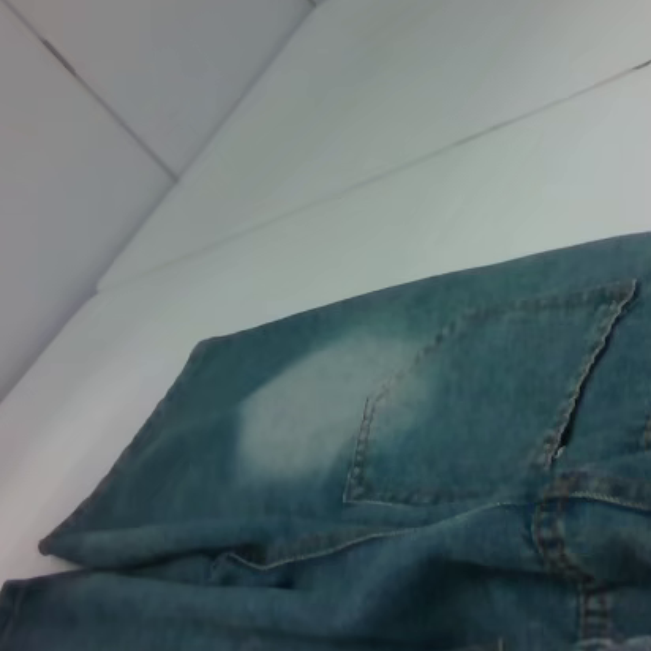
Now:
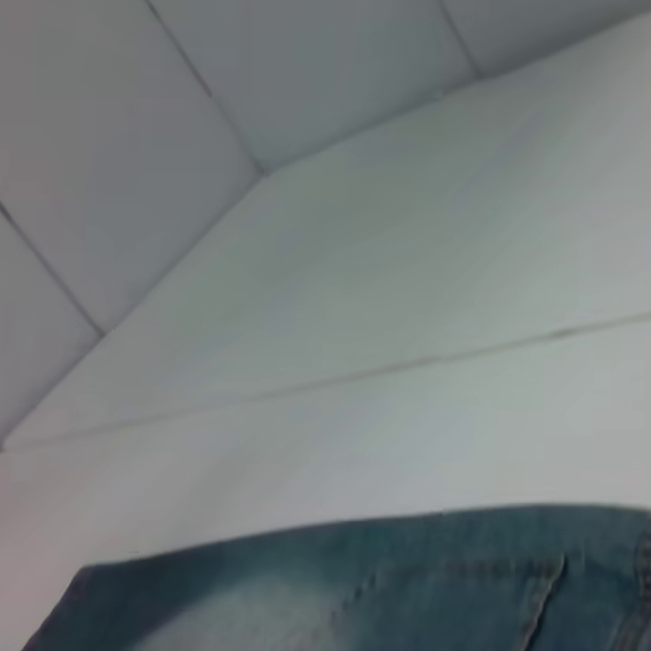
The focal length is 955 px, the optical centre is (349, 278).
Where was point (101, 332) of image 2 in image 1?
[175, 177]
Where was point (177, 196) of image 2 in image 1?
[232, 35]
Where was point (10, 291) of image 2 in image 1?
[82, 141]
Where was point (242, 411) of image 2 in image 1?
[323, 210]
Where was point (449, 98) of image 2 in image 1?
out of view
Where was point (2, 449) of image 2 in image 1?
[98, 293]
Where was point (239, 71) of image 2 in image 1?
out of view
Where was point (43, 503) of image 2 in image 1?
[144, 325]
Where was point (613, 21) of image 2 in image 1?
out of view
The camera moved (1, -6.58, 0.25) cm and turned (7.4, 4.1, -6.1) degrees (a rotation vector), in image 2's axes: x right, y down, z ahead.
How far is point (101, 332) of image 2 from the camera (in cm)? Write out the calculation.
Match in image 1: (175, 177)
Lens distortion: small
With the camera's turn undone = (175, 177) rotated by (-7.4, -4.1, 6.1) degrees = (110, 278)
Disparity in y = 278 - 332 = -54 px
Pixels from centre = 278 - 278 = 0 px
Depth = (focal length × move down - pixels from centre × move ahead) / disparity = (955 × (-6.58) - 0 × 0.25) / (-54) = (-6283.9 - 0) / (-54) = -6283.9 / (-54) = 116.4 cm
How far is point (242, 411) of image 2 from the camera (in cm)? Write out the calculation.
Match in image 1: (323, 210)
Lens distortion: small
With the camera's turn undone = (323, 210) rotated by (-7.4, -4.1, 6.1) degrees = (255, 327)
Disparity in y = 327 - 411 = -84 px
Pixels from centre = 327 - 278 = 49 px
Depth = (focal length × move down - pixels from centre × move ahead) / disparity = (955 × (-6.58) - 49 × 0.25) / (-84) = (-6283.9 - 12.25) / (-84) = -6296.15 / (-84) = 75.0 cm
